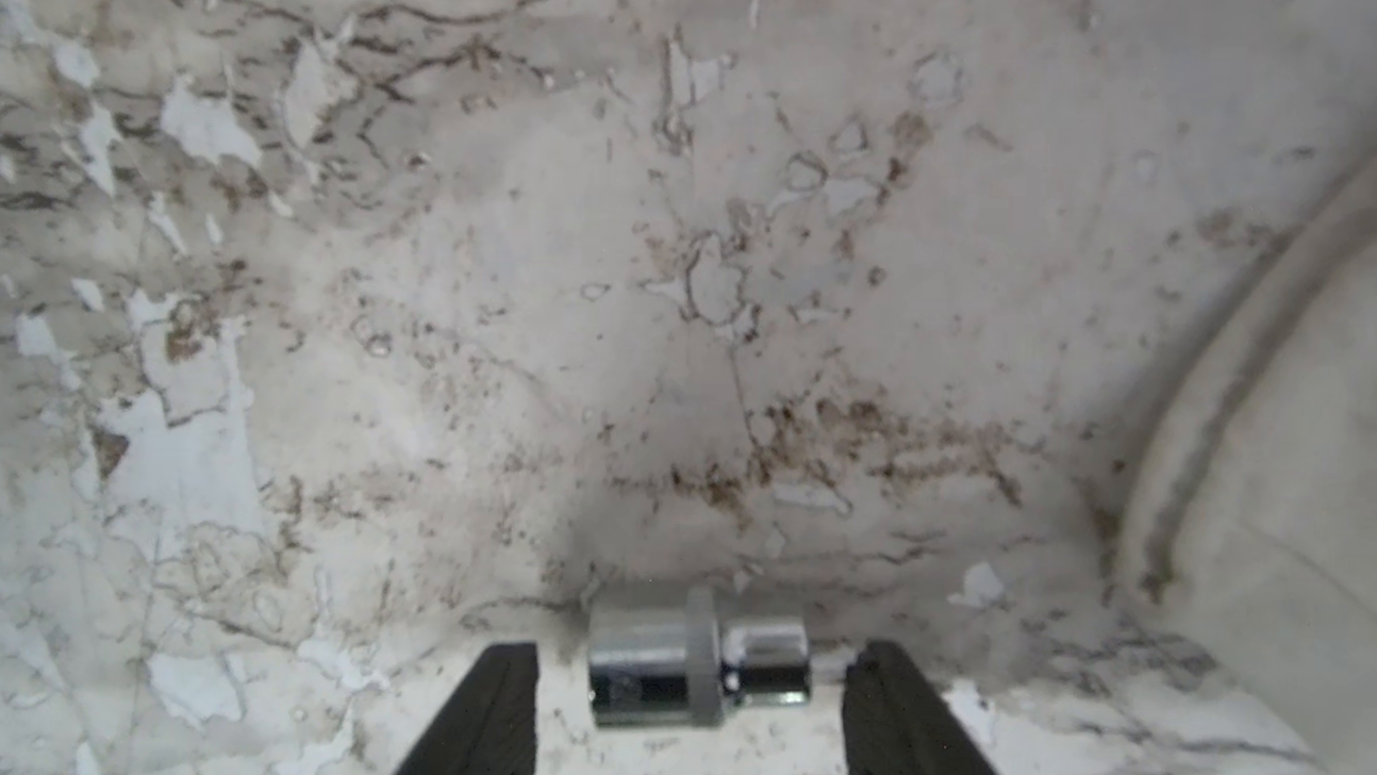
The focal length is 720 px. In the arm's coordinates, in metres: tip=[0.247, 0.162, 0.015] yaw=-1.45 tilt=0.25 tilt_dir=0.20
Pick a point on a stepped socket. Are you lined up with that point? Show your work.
Stepped socket: at (692, 675)
Where the gripper would land: (674, 694)
Gap right in the image ≈ 0.001 m
Gap up in the image ≈ 0.004 m
Image right, in the arm's axes = (cos(yaw), sin(yaw)) = (cos(-1.45), sin(-1.45)) = (0.121, -0.993)
Image up, in the arm's axes = (-sin(yaw), cos(yaw)) = (0.993, 0.121)
Move = gap right · image right + gap up · image up = 0.001 · (0.121, -0.993) + 0.004 · (0.993, 0.121) = (0.004, -0.001) m
New position = tip + move = (0.247, 0.162) + (0.004, -0.001) = (0.251, 0.161) m
Length of the move = √(0.004² + (-0.001)²) = 0.004 m
Lined up (within 0.02 m)? 0.004 < 0.02, so yes
